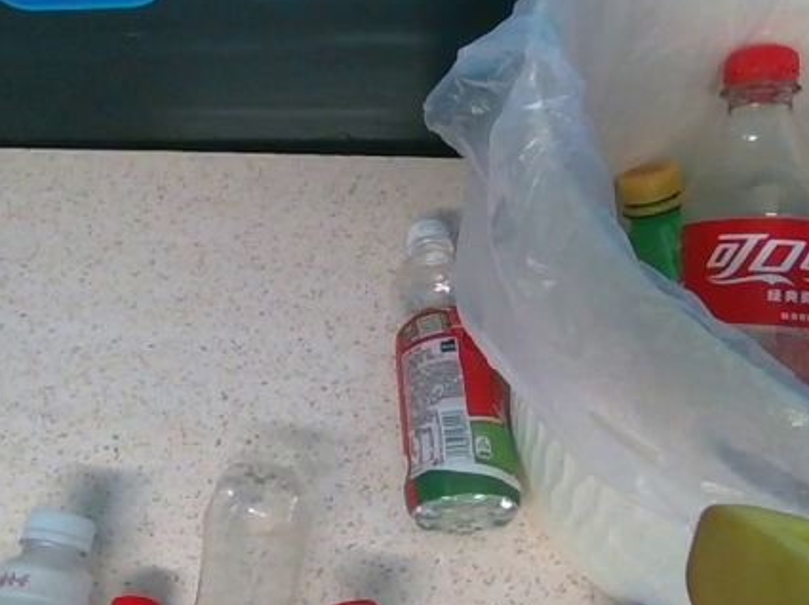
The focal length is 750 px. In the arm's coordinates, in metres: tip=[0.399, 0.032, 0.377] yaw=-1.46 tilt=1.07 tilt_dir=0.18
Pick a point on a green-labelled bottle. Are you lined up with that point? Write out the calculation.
Green-labelled bottle: at (457, 415)
Going straight down, the gripper lands: below the picture
Error right in the picture ≈ 0.042 m
Error up in the picture ≈ 0.145 m
Picture right, in the arm's axes = (cos(yaw), sin(yaw)) = (cos(-1.46), sin(-1.46)) = (0.111, -0.994)
Picture up, in the arm's axes = (-sin(yaw), cos(yaw)) = (0.994, 0.111)
Move = error right × picture right + error up × picture up = 0.042 × (0.111, -0.994) + 0.145 × (0.994, 0.111) = (0.149, -0.026) m
New position = tip + move = (0.399, 0.032) + (0.149, -0.026) = (0.548, 0.006) m
Length of the move = √(0.149² + (-0.026)²) = 0.151 m
Lined up (within 0.02 m)? 0.151 ≥ 0.02, so no
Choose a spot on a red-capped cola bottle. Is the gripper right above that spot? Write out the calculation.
Red-capped cola bottle: at (762, 217)
Going straight down, the gripper lands: below the picture
Error right in the picture ≈ 0.169 m
Error up in the picture ≈ 0.172 m
Picture right, in the arm's axes = (cos(yaw), sin(yaw)) = (cos(-1.46), sin(-1.46)) = (0.111, -0.994)
Picture up, in the arm's axes = (-sin(yaw), cos(yaw)) = (0.994, 0.111)
Move = error right × picture right + error up × picture up = 0.169 × (0.111, -0.994) + 0.172 × (0.994, 0.111) = (0.190, -0.149) m
New position = tip + move = (0.399, 0.032) + (0.190, -0.149) = (0.589, -0.117) m
Length of the move = √(0.190² + (-0.149)²) = 0.241 m
Lined up (within 0.02 m)? 0.241 ≥ 0.02, so no
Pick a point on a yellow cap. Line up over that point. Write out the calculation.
Yellow cap: at (650, 185)
Going straight down, the gripper lands: below the picture
Error right in the picture ≈ 0.147 m
Error up in the picture ≈ 0.231 m
Picture right, in the arm's axes = (cos(yaw), sin(yaw)) = (cos(-1.46), sin(-1.46)) = (0.111, -0.994)
Picture up, in the arm's axes = (-sin(yaw), cos(yaw)) = (0.994, 0.111)
Move = error right × picture right + error up × picture up = 0.147 × (0.111, -0.994) + 0.231 × (0.994, 0.111) = (0.246, -0.120) m
New position = tip + move = (0.399, 0.032) + (0.246, -0.120) = (0.645, -0.088) m
Length of the move = √(0.246² + (-0.120)²) = 0.274 m
Already lined up (within 0.02 m)? 0.274 ≥ 0.02, so no
